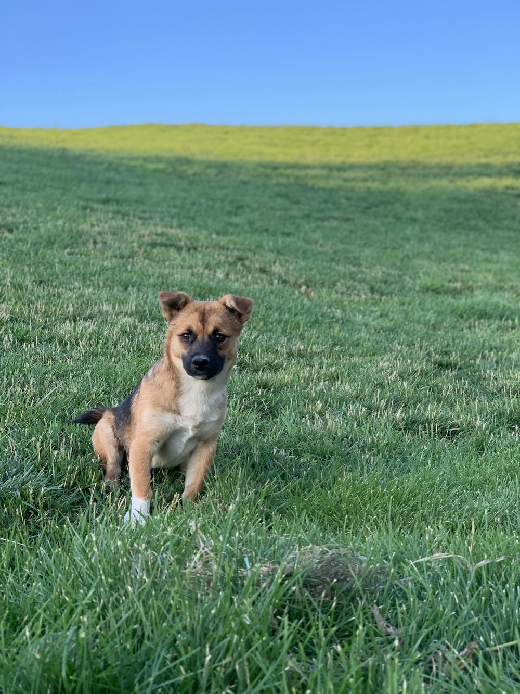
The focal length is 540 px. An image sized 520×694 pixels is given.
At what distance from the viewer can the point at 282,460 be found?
4164mm

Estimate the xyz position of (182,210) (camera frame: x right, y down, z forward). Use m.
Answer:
(-2.93, -5.17, 20.39)

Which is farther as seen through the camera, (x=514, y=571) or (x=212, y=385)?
(x=212, y=385)

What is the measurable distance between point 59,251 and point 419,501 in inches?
349

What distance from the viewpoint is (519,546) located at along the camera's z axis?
258 cm

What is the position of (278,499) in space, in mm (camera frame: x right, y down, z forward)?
(126, 1005, 3559)

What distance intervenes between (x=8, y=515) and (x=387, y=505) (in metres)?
2.27

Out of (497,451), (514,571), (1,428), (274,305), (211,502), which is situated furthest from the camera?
(274,305)

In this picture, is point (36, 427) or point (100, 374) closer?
point (36, 427)

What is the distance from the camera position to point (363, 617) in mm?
2020

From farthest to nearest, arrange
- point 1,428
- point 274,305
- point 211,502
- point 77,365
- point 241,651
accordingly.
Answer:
point 274,305
point 77,365
point 1,428
point 211,502
point 241,651

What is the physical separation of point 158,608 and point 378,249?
717 inches

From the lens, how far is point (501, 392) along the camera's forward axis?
6125 mm

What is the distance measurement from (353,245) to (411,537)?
56.3ft

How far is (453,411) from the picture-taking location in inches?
211

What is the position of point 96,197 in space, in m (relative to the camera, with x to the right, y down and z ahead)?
(-6.19, -5.67, 20.36)

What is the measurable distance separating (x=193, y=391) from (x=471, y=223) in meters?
25.3

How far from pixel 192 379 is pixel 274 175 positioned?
31.4 metres

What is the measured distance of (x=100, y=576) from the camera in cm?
208

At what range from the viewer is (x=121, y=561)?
2150mm

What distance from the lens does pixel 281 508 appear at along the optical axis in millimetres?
3457

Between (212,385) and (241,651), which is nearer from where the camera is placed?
(241,651)

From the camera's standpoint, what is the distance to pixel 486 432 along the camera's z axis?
16.1 ft
